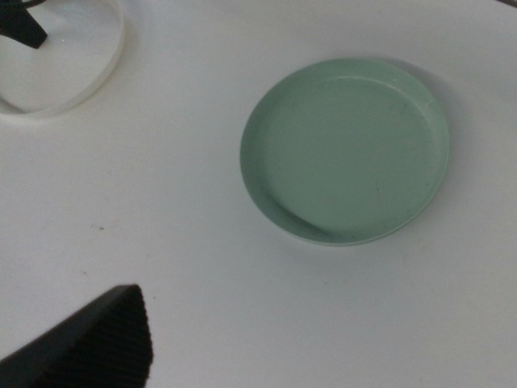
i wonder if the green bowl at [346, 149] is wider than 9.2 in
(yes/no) no
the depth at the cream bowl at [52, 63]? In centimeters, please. 52.5 cm
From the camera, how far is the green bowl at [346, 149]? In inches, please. 17.4 in
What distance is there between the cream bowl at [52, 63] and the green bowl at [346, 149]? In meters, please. 0.337 m
